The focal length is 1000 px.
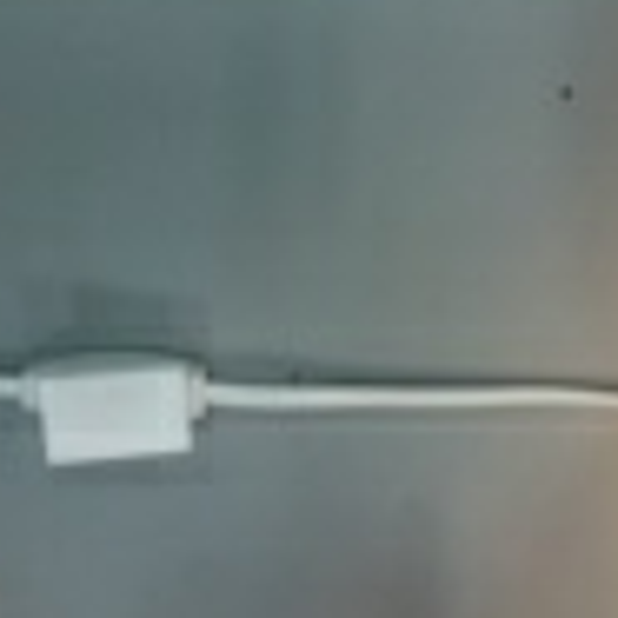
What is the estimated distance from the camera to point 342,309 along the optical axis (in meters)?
0.322

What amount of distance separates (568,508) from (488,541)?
3.0 centimetres

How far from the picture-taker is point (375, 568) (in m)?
0.360

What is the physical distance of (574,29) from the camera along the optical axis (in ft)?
0.947

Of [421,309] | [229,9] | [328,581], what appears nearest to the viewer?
[229,9]

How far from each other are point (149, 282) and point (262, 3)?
0.303 ft

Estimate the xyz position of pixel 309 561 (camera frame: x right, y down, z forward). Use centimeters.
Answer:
(0.0, 9.1, 35.9)

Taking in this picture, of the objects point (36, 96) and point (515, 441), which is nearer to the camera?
point (36, 96)

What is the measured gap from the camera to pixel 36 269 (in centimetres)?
31.9

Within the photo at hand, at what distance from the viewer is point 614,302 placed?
1.048 feet

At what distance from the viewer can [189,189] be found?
0.308m

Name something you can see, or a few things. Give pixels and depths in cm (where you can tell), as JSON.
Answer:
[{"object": "white block", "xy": [116, 408], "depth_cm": 30.9}, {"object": "white cable", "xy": [395, 395]}, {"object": "grey table", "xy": [328, 116], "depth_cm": 29.9}]

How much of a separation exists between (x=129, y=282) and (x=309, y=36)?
0.095m

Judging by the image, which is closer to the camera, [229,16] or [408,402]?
[229,16]

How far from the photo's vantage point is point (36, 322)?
0.326m

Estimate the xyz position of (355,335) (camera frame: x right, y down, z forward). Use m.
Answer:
(0.015, 0.009, 0.325)

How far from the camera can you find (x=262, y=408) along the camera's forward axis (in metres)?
0.339

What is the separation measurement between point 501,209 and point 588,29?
5.6 cm
